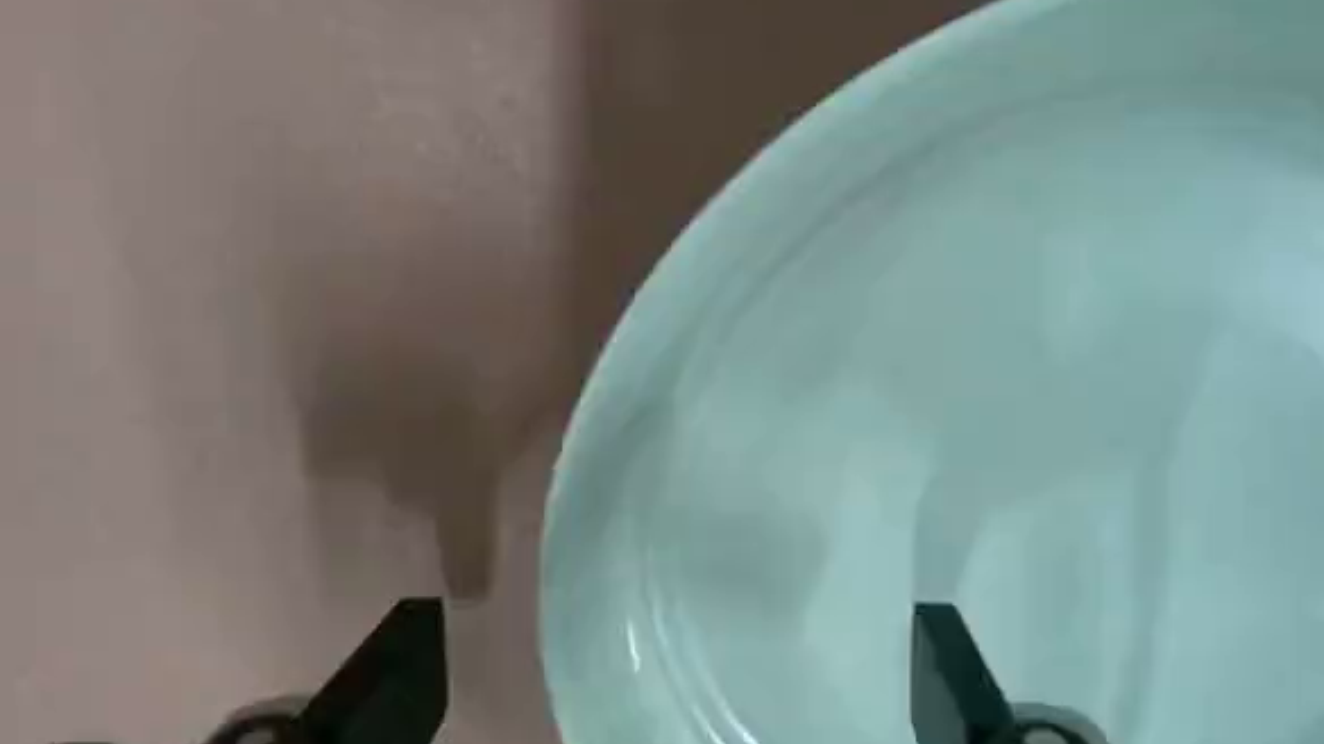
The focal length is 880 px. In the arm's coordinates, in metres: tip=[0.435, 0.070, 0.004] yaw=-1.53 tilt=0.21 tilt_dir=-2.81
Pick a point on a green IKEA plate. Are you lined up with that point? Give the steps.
Green IKEA plate: at (1059, 336)
Going straight down, the gripper lands at: (682, 622)
Error right in the image ≈ 0.063 m
Error up in the image ≈ 0.050 m
Image right, in the arm's axes = (cos(yaw), sin(yaw)) = (cos(-1.53), sin(-1.53)) = (0.041, -0.999)
Image up, in the arm's axes = (-sin(yaw), cos(yaw)) = (0.999, 0.041)
Move = error right * image right + error up * image up = 0.063 * (0.041, -0.999) + 0.050 * (0.999, 0.041) = (0.053, -0.061) m
Goal = tip + move = (0.435, 0.070) + (0.053, -0.061) = (0.488, 0.009) m
Distance to move = sqrt(0.053^2 + (-0.061)^2) = 0.081 m
Lined up (within 0.02 m)? 0.081 >= 0.02, so no
